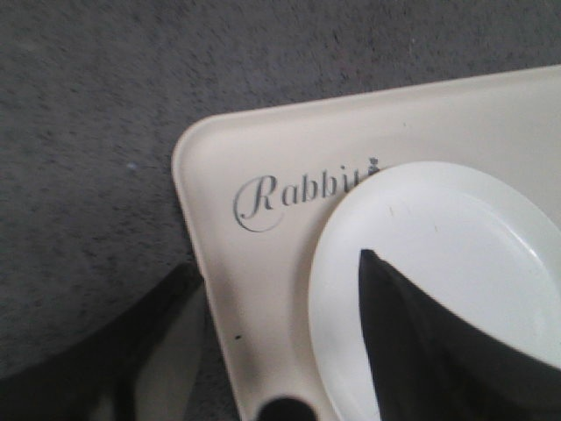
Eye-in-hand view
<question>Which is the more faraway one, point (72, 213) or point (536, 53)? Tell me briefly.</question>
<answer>Point (536, 53) is deeper.</answer>
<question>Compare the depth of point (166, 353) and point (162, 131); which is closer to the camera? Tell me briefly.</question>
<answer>Point (166, 353), by the look of it.</answer>
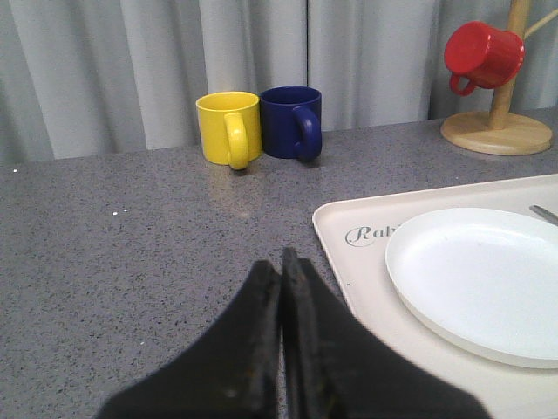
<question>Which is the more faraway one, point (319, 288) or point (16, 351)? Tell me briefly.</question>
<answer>Point (16, 351) is deeper.</answer>
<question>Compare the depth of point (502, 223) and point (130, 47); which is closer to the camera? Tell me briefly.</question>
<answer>Point (502, 223), by the look of it.</answer>
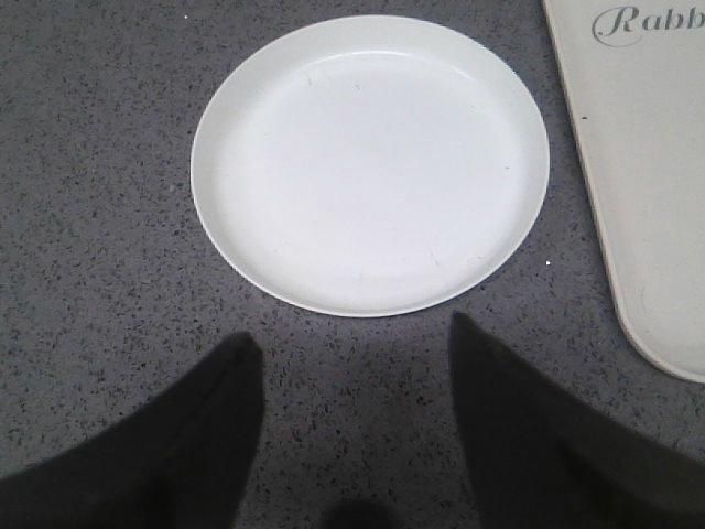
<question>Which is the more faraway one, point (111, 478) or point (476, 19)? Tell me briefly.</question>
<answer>Point (476, 19) is deeper.</answer>
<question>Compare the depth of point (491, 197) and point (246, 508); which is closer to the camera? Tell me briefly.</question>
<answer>Point (246, 508), by the look of it.</answer>
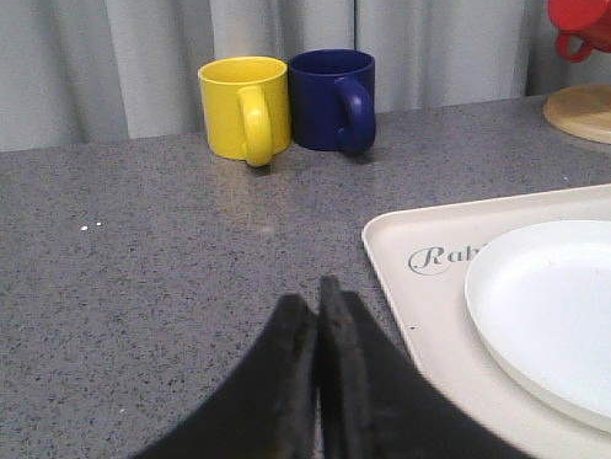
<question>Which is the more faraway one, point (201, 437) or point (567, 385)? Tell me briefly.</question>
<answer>Point (567, 385) is deeper.</answer>
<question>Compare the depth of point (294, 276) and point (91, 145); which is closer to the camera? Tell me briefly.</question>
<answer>Point (294, 276), by the look of it.</answer>
